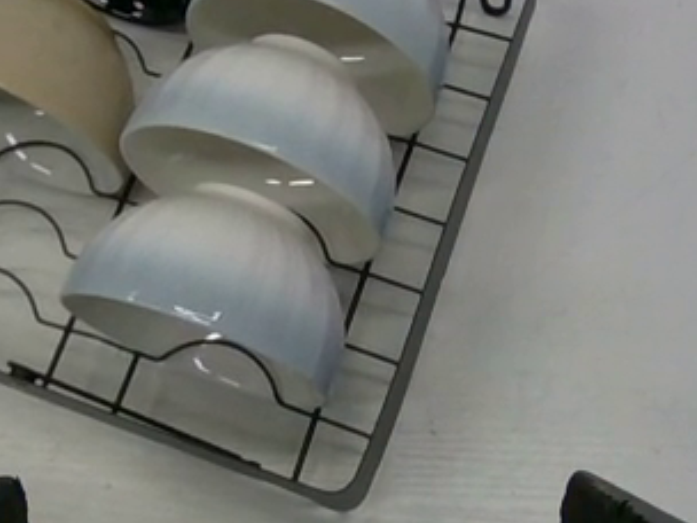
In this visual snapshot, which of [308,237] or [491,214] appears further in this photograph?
[491,214]

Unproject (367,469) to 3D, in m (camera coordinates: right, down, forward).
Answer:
(0.008, 0.082, 0.353)

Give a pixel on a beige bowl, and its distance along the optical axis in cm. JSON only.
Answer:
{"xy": [10, 76], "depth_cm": 36.4}

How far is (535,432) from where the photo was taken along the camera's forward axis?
0.412 metres

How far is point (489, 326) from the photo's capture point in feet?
1.419

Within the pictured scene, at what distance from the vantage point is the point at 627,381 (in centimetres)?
41.8

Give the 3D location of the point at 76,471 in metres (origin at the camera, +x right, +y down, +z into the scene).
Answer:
(-0.130, 0.100, 0.417)

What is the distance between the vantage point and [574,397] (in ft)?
1.368

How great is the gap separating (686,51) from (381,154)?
20.5 centimetres

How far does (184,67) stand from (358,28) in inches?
2.75

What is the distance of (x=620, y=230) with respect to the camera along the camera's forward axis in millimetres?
447

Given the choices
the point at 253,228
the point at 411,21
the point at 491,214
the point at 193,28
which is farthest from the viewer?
the point at 491,214

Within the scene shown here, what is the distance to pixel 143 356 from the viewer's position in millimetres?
417

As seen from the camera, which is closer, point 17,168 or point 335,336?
point 335,336

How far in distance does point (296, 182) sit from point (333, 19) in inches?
2.70

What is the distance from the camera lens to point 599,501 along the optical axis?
0.129 m

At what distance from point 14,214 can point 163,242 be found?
6.98 inches

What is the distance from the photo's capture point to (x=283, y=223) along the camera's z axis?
351 millimetres
